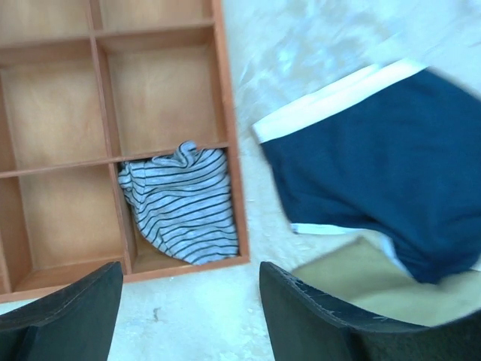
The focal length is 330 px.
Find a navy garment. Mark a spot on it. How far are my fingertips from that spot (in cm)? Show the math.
Where the fingertips would meet: at (190, 265), depth ≈ 14.6 cm
Navy garment: at (391, 168), depth ≈ 28.8 cm
Forward = object depth − fingertip depth = 28.8 − 14.6 = 14.2 cm
Right of the fingertips ≈ 17.7 cm
Down from the fingertips ≈ -5.0 cm
Distance = √(forward² + right² + down²) = √(14.2² + 17.7² + (-5.0)²) = 23.2 cm
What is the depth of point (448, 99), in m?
0.281
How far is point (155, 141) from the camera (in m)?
0.271
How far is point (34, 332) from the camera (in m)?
0.066
